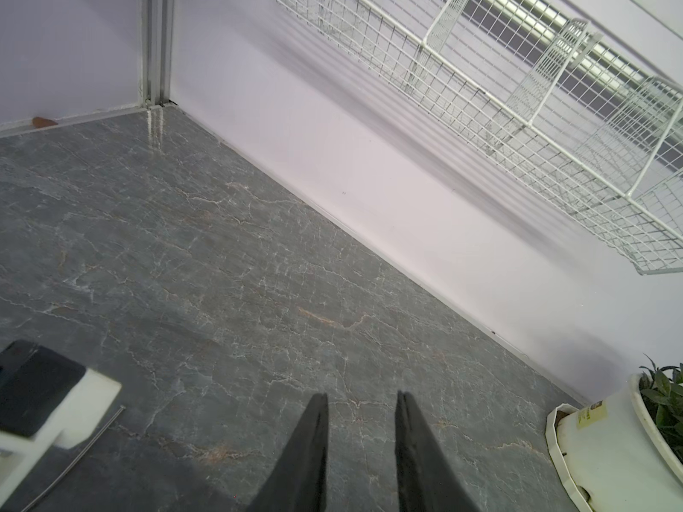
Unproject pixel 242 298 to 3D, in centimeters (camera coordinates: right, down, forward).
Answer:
(-12.3, 5.0, 37.0)

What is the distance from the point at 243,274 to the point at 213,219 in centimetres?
9.8

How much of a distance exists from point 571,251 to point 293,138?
20.13 inches

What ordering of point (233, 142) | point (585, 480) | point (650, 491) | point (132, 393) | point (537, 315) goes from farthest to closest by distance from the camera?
point (233, 142) > point (537, 315) > point (585, 480) > point (650, 491) > point (132, 393)

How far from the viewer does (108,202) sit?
0.374 metres

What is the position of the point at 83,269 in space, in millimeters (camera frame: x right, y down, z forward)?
(-267, 13, 314)

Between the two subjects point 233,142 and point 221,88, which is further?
point 233,142

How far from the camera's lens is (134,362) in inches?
11.14

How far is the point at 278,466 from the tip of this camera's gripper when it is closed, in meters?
0.036

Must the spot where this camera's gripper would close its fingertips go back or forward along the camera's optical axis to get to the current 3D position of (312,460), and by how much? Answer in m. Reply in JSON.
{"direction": "back", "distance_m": 0.028}

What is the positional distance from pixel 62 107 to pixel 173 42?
0.684 feet

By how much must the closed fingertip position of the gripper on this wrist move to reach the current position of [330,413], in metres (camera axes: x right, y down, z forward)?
(-0.017, 0.116, 0.232)

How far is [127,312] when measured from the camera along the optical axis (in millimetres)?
307

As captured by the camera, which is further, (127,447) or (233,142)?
(233,142)

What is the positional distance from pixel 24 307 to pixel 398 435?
355mm

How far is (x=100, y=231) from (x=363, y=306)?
1.123 feet

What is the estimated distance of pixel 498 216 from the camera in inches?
18.30

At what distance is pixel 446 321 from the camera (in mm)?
511

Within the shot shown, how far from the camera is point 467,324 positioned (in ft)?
1.741

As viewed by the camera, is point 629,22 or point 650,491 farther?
point 650,491

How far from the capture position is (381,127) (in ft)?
1.527

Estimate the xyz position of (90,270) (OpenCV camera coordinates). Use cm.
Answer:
(-26.1, 1.3, 31.6)

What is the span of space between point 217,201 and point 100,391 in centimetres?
33.8

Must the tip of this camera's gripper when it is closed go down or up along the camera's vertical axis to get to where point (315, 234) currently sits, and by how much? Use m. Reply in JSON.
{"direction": "up", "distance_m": 0.085}

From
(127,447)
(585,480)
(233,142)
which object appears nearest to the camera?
(127,447)

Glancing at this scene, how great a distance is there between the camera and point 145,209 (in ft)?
1.283

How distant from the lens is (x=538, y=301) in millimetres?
511
